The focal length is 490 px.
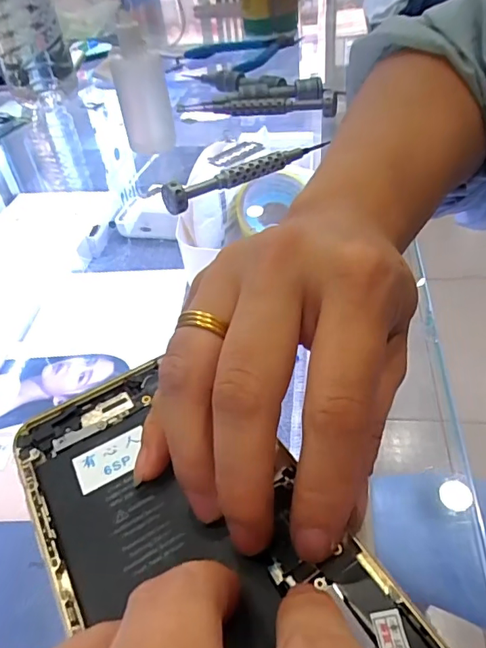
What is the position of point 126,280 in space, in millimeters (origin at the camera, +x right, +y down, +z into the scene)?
(-150, -56, 639)

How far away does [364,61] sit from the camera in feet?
1.01

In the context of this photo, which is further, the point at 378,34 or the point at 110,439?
the point at 378,34

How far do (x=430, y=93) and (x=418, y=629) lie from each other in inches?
9.57

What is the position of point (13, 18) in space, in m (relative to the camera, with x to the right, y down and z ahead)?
(-0.184, -0.245, 0.396)

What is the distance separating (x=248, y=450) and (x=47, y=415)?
0.302 feet

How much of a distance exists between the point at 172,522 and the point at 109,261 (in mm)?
644

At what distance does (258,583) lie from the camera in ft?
0.43

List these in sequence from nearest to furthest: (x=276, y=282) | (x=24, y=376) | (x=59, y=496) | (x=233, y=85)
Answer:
(x=276, y=282), (x=59, y=496), (x=233, y=85), (x=24, y=376)

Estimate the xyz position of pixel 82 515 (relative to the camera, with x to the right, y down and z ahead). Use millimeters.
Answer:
(-50, 59, 153)

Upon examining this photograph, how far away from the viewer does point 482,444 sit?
123.2 cm

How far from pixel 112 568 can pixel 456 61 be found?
11.26 inches

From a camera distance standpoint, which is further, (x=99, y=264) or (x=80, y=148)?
(x=99, y=264)

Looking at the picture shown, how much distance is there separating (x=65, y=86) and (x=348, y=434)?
44.9 cm

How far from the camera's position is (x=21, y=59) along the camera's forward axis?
1.423 ft

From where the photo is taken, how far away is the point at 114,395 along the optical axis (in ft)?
0.62

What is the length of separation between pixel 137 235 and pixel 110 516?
65.5 centimetres

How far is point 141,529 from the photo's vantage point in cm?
14.7

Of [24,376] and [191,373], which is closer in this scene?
[191,373]

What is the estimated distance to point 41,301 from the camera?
0.61m

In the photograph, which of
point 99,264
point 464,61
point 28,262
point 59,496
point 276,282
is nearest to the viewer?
point 276,282

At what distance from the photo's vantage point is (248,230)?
583 mm

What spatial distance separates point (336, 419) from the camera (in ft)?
0.40
